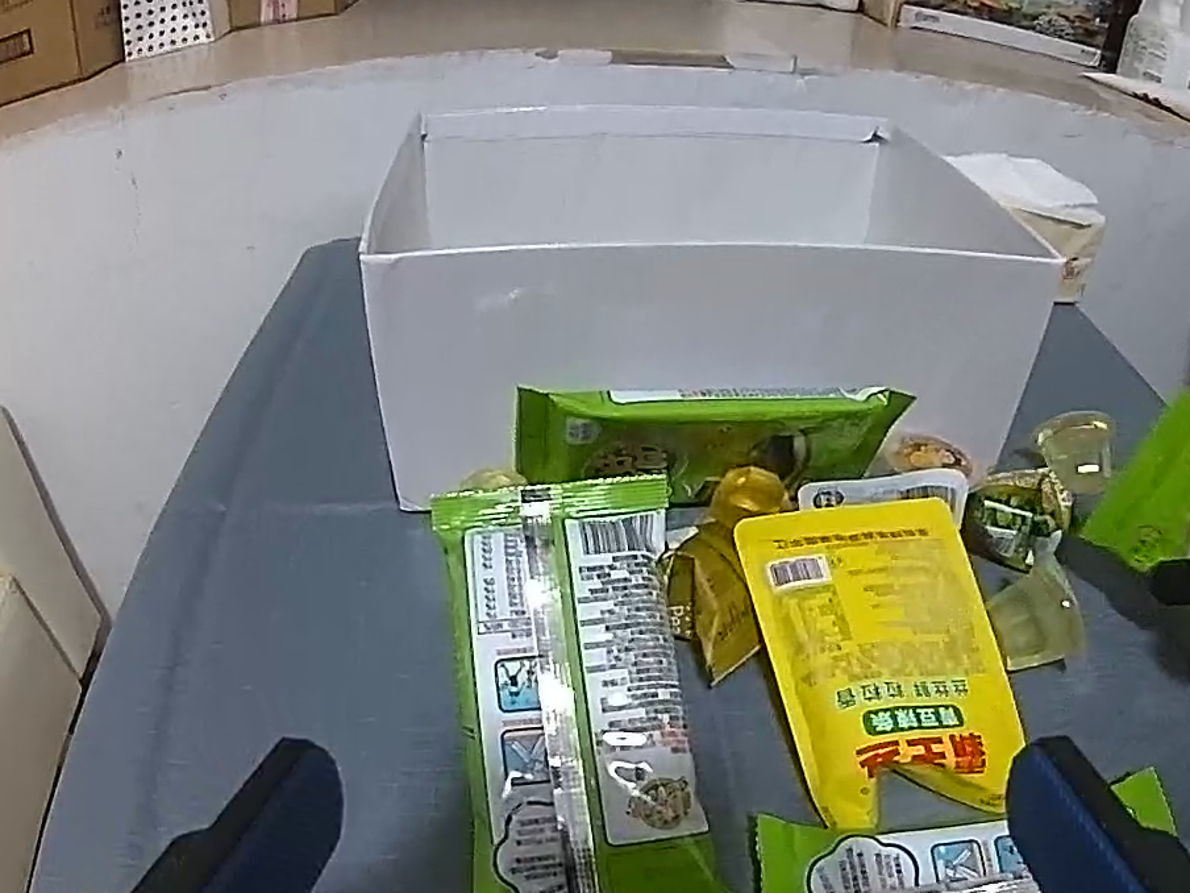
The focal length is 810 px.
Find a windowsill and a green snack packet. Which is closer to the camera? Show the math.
Windowsill: pixel (362, 52), depth ≈ 52.1 cm
Green snack packet: pixel (589, 818), depth ≈ 22.1 cm
Comparison: 22.1 < 52.1
Closer to the camera: green snack packet
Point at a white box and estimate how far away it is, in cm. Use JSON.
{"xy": [772, 277], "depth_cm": 29.0}
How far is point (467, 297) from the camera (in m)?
0.273
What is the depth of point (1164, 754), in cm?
26.7
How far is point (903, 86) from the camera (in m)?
0.562
